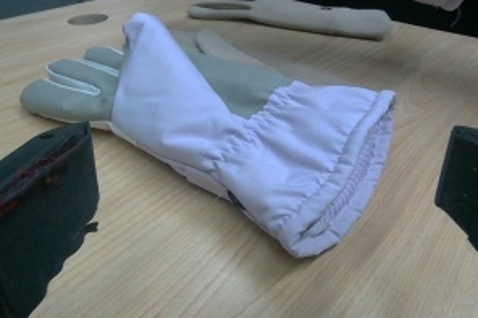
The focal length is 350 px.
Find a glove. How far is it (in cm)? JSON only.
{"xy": [254, 7], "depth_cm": 43.3}
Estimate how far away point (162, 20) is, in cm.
44.4
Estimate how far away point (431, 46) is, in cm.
36.3
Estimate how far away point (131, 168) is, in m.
0.203
